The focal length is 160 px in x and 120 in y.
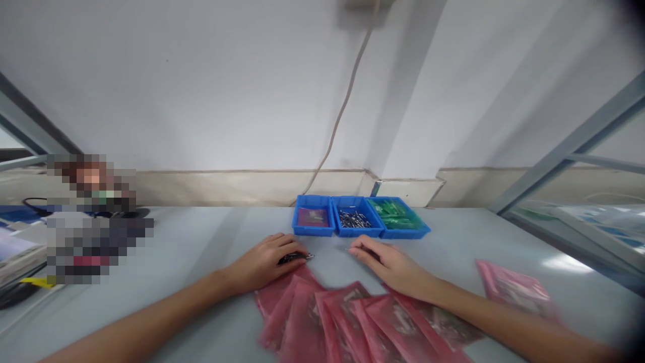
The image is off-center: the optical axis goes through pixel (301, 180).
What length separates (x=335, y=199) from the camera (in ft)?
1.517

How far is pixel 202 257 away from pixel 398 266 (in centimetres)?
37.8

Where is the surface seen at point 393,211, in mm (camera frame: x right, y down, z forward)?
(243, 109, 418)

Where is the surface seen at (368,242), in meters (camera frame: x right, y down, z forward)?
(0.123, 0.151, 0.290)

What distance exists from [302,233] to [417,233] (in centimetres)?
25.8

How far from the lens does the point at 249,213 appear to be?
0.461 metres

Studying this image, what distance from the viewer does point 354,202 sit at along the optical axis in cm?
48.3

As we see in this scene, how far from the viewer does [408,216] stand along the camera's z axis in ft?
1.270

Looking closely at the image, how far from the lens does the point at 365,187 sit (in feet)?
1.768

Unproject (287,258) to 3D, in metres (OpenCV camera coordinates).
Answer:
(-0.029, 0.214, 0.325)

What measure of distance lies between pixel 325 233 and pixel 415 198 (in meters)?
0.314

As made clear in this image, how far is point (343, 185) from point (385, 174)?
13.9 centimetres

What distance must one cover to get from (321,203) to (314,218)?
0.229 feet

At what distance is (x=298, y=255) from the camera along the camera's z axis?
0.331 m

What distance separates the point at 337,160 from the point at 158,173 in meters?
0.574

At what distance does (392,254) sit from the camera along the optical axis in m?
0.260

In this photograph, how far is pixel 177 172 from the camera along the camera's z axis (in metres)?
0.508

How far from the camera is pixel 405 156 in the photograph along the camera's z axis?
39.4 cm
